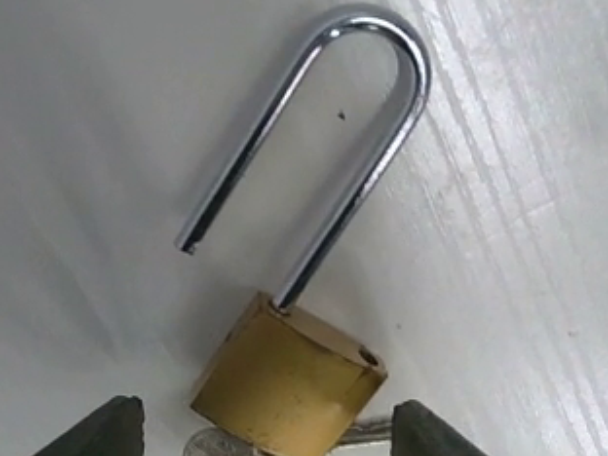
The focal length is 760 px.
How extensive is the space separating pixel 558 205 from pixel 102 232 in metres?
0.086

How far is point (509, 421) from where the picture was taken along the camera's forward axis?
0.537ft

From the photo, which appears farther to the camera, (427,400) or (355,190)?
(427,400)

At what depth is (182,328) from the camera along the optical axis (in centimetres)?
15.1

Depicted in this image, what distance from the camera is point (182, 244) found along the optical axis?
5.57 inches

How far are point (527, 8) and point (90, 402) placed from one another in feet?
0.370

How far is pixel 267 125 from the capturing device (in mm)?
134

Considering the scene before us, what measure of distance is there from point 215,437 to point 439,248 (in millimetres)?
62

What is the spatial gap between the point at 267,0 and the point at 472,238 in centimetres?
5.7

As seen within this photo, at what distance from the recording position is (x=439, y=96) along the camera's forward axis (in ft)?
0.444

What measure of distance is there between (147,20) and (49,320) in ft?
0.201

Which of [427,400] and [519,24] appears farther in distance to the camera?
[427,400]

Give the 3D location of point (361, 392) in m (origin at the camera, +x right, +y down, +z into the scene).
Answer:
(0.011, 0.032, 0.146)

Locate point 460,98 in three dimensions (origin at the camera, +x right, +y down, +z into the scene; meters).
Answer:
(0.027, -0.022, 0.136)

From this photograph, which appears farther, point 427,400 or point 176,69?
point 427,400

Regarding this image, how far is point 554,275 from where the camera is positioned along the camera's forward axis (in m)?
0.150

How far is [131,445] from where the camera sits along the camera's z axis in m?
0.136

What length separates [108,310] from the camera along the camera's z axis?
5.84 inches

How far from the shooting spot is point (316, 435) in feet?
0.483

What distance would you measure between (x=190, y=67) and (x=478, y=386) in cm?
8.7

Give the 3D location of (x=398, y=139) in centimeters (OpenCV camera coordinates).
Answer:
(1.6, -1.5, 13.6)
